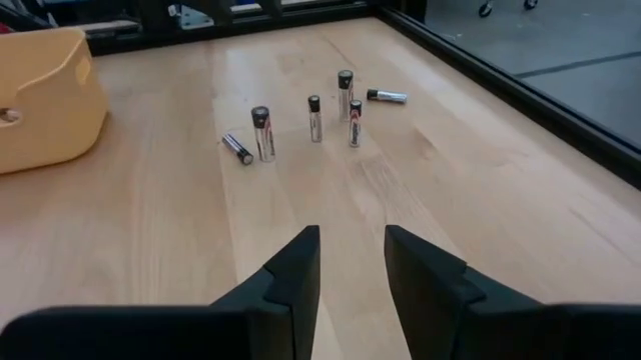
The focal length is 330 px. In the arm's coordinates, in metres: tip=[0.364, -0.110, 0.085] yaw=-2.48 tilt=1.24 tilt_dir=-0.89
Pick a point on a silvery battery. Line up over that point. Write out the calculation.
Silvery battery: pixel (258, 111)
Spot straight below the gripper: (351, 349)
Offset right in the picture: about -0.062 m
Offset up in the picture: about 0.158 m
Picture right, in the arm's axes = (cos(yaw), sin(yaw)) = (cos(-2.48), sin(-2.48)) = (-0.789, -0.614)
Picture up, in the arm's axes = (-sin(yaw), cos(yaw)) = (0.614, -0.789)
Move = offset right * picture right + offset up * picture up = -0.062 * (-0.789, -0.614) + 0.158 * (0.614, -0.789) = (0.146, -0.087) m
Target = tip + move = (0.364, -0.110) + (0.146, -0.087) = (0.510, -0.197) m
Distance to move = sqrt(0.146^2 + (-0.087)^2) = 0.170 m
Lined up before the move (within 0.02 m)? 0.170 >= 0.02, so no
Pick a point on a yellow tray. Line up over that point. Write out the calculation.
Yellow tray: pixel (52, 94)
Spot straight below the gripper: (351, 349)
Offset right in the picture: about -0.226 m
Offset up in the picture: about 0.167 m
Picture right, in the arm's axes = (cos(yaw), sin(yaw)) = (cos(-2.48), sin(-2.48)) = (-0.789, -0.614)
Picture up, in the arm's axes = (-sin(yaw), cos(yaw)) = (0.614, -0.789)
Move = offset right * picture right + offset up * picture up = -0.226 * (-0.789, -0.614) + 0.167 * (0.614, -0.789) = (0.281, 0.007) m
Target = tip + move = (0.364, -0.110) + (0.281, 0.007) = (0.645, -0.103) m
Distance to move = sqrt(0.281^2 + 0.007^2) = 0.281 m
Lined up before the move (within 0.02 m)? 0.281 >= 0.02, so no
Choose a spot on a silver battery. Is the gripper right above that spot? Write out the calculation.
Silver battery: pixel (379, 95)
Spot straight below the gripper: (351, 349)
Offset right in the picture: about 0.047 m
Offset up in the picture: about 0.257 m
Picture right, in the arm's axes = (cos(yaw), sin(yaw)) = (cos(-2.48), sin(-2.48)) = (-0.789, -0.614)
Picture up, in the arm's axes = (-sin(yaw), cos(yaw)) = (0.614, -0.789)
Move = offset right * picture right + offset up * picture up = 0.047 * (-0.789, -0.614) + 0.257 * (0.614, -0.789) = (0.121, -0.232) m
Target = tip + move = (0.364, -0.110) + (0.121, -0.232) = (0.485, -0.342) m
Distance to move = sqrt(0.121^2 + (-0.232)^2) = 0.262 m
Lined up (within 0.02 m)? 0.262 >= 0.02, so no
